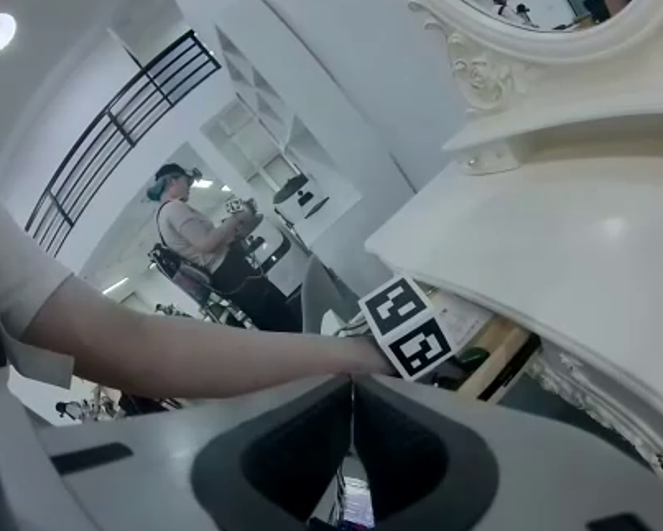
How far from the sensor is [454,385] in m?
0.283

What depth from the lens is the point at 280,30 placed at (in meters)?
0.888

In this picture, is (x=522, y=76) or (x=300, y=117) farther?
(x=300, y=117)

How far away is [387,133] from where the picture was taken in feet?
3.337

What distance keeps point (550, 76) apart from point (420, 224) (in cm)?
40.5

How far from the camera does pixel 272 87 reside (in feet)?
3.246

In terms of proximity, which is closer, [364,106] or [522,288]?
[522,288]

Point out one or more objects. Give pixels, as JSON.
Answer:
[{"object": "person", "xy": [199, 230]}]

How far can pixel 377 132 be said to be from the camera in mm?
1076

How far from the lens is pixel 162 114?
9.114 feet

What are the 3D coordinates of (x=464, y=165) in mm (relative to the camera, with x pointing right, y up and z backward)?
(315, 239, -513)

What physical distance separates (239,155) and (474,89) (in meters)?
3.534

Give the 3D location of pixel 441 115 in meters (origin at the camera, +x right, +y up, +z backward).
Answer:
(0.338, 0.467, -0.650)

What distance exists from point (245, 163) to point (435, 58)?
337.3 cm

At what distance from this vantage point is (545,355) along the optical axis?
0.266m

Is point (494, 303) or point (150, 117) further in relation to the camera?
point (150, 117)

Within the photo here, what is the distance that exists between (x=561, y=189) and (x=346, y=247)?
1027mm

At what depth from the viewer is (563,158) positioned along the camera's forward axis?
0.316 meters
